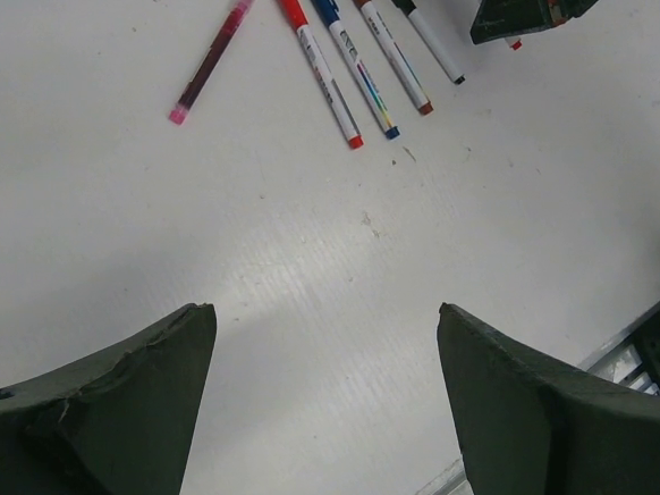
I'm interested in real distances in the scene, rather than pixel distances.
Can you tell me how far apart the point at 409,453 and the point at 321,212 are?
0.641 feet

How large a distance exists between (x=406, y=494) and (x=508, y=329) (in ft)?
0.51

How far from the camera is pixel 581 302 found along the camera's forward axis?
399 mm

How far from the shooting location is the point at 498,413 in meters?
0.10

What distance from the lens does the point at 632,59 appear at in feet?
1.48

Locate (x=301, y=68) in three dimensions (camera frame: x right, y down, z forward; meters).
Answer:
(-0.022, -0.136, 0.342)

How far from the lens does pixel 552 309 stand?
0.39 m

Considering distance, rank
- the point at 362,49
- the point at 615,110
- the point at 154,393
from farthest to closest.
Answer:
1. the point at 615,110
2. the point at 362,49
3. the point at 154,393

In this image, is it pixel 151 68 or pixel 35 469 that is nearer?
pixel 35 469

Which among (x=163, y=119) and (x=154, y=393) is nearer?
(x=154, y=393)

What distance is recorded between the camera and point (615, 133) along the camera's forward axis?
1.419ft

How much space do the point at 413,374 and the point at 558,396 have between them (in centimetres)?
28.2

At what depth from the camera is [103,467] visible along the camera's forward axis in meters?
0.08

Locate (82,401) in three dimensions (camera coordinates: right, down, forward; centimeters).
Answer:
(-4.0, 2.5, 7.0)

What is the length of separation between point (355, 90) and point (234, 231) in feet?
0.49

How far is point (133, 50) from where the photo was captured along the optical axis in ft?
1.01

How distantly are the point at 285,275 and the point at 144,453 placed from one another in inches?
9.02

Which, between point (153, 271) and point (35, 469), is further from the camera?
point (153, 271)

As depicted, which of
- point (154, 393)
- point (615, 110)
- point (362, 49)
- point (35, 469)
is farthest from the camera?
point (615, 110)

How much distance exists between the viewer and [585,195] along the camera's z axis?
1.357ft

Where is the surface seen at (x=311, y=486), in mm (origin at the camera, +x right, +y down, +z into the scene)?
(-13, 170, 311)

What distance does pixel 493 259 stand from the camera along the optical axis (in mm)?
376

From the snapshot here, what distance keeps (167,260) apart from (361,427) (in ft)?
0.60
